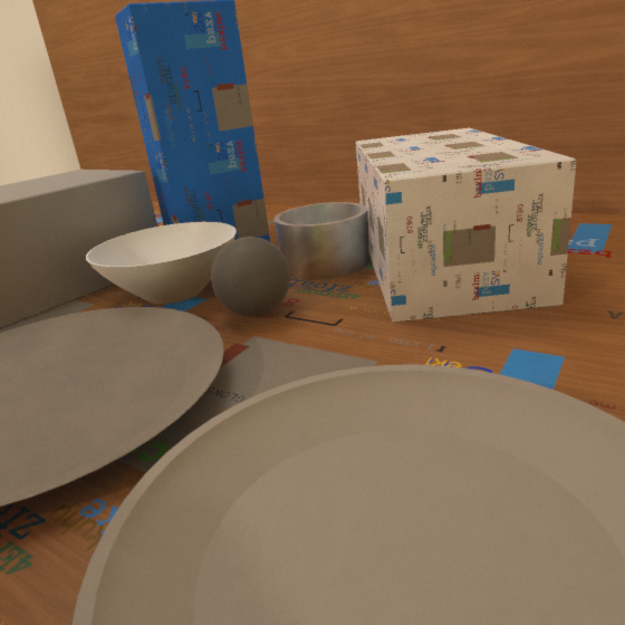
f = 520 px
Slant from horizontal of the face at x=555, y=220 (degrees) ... 90°
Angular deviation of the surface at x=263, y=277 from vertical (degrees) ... 14°
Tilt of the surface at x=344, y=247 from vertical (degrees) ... 2°
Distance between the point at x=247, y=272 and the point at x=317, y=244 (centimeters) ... 7.0 centimeters
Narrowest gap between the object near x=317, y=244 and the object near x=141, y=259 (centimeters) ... 2.6 centimeters
